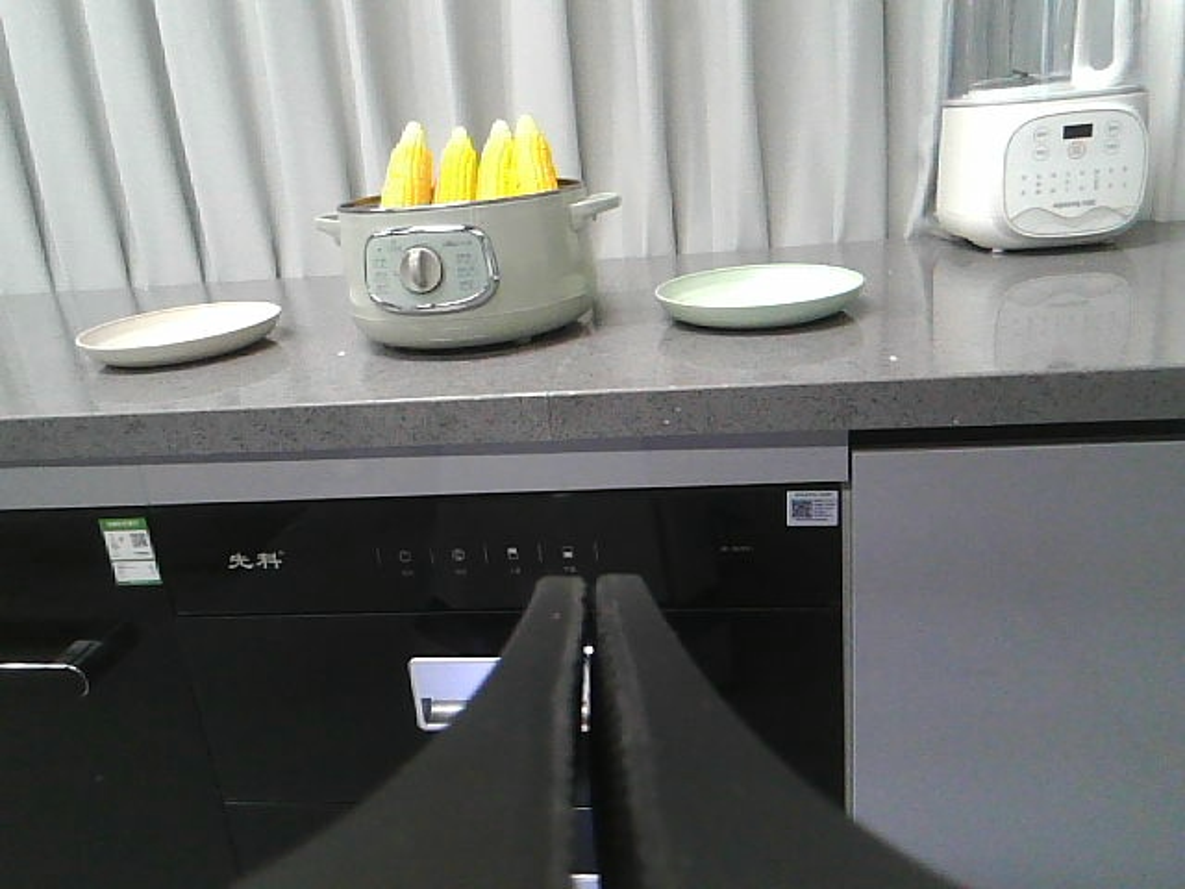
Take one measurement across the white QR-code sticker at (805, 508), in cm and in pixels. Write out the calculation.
Real span ~ 4.0 cm
Edge pixels: (787, 508), (837, 508)
Span in the image = 837 - 787 = 50 px
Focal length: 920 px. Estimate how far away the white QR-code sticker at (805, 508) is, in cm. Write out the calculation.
Depth = focal length * real span / span in the image = 920 * 4.0 / 50 = 73.6 cm
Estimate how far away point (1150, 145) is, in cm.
119.0
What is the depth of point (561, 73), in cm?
128.2
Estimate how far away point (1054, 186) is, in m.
1.040
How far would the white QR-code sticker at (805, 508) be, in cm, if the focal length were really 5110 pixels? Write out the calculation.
Depth = focal length * real span / span in the image = 5110 * 4.0 / 50 = 408.8 cm
